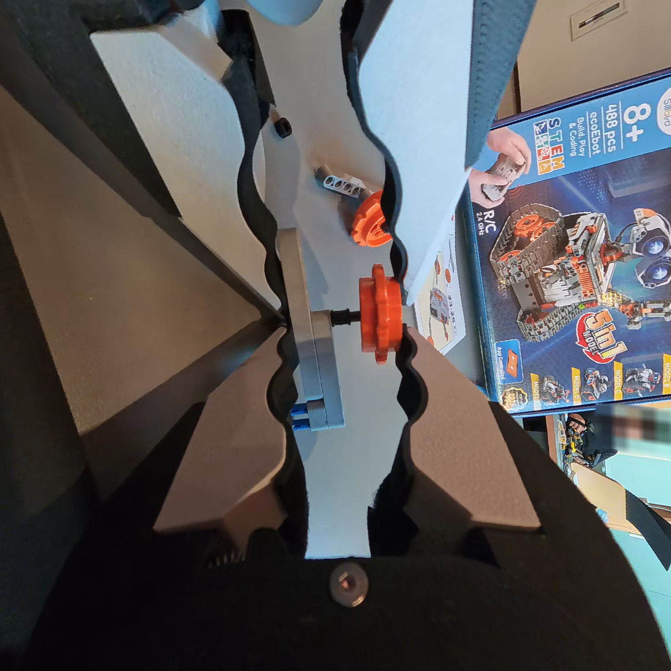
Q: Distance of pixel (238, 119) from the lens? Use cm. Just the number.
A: 8.2
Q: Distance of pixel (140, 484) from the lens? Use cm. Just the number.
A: 7.0
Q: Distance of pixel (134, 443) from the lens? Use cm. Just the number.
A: 10.2
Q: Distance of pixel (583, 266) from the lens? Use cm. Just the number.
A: 33.4
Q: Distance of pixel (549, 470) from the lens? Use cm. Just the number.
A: 6.7
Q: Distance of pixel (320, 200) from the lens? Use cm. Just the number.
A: 18.5
